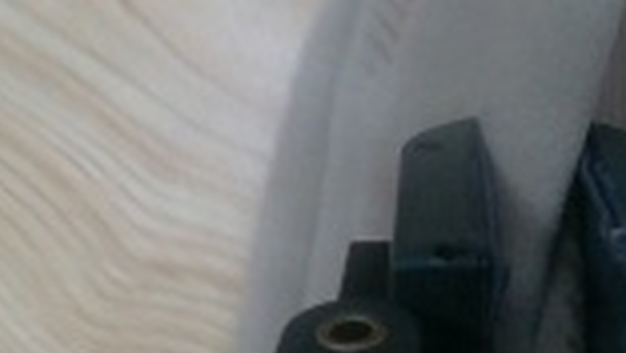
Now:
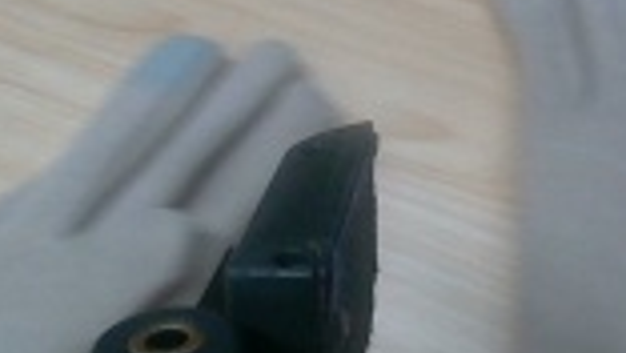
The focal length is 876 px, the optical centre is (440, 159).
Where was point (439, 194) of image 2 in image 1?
out of view
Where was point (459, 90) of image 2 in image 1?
out of view
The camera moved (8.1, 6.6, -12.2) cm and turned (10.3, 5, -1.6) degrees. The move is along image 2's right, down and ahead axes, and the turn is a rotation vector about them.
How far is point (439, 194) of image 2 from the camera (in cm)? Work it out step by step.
Match in image 1: out of view, so can't triangulate
Depth by eye: about 23.0 cm
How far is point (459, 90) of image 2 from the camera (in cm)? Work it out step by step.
Match in image 1: out of view, so can't triangulate
Depth by eye: about 25.3 cm
